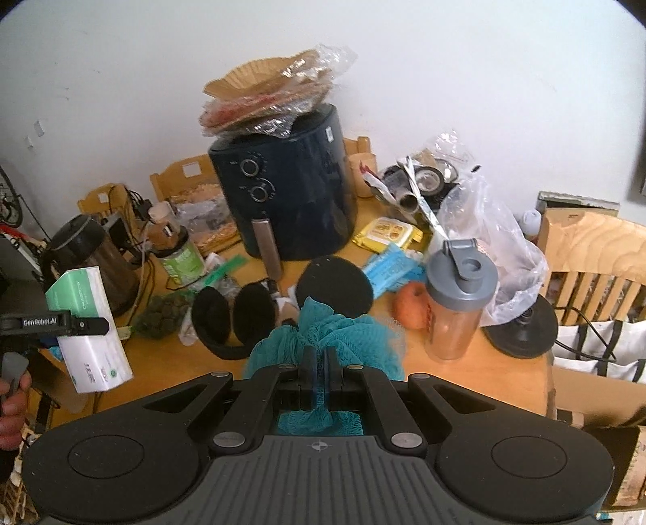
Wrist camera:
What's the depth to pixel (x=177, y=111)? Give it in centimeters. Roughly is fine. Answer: 79 cm
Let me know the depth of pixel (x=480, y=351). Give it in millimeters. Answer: 413 mm
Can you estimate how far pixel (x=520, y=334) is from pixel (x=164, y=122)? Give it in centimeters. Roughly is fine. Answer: 112 cm
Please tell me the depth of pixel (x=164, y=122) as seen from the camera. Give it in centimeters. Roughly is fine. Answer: 83 cm
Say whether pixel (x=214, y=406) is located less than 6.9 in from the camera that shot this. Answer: Yes
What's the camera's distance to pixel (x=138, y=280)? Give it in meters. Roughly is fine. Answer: 0.70 m
